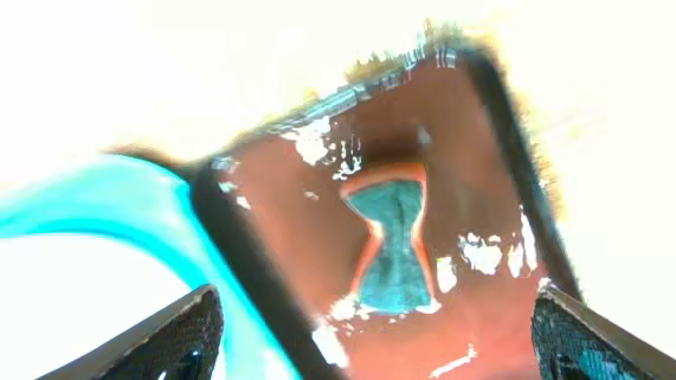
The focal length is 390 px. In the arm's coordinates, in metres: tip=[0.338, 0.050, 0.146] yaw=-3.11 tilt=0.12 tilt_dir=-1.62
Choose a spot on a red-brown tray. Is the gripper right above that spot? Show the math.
Red-brown tray: pixel (379, 345)
Spot straight below the gripper: (374, 147)
Gap right in the picture ≈ 0.004 m
Gap up in the picture ≈ -0.150 m
Picture right, in the arm's axes = (cos(yaw), sin(yaw)) = (cos(-3.11), sin(-3.11)) = (-1.000, -0.032)
Picture up, in the arm's axes = (-sin(yaw), cos(yaw)) = (0.032, -1.000)
Move = gap right * picture right + gap up * picture up = 0.004 * (-1.000, -0.032) + (-0.150) * (0.032, -1.000) = (-0.009, 0.150) m
Target = tip + move = (0.338, 0.050) + (-0.009, 0.150) = (0.329, 0.200) m
Length of the move = sqrt((-0.009)^2 + 0.150^2) = 0.150 m
Lined up (within 0.02 m)? 0.150 >= 0.02, so no
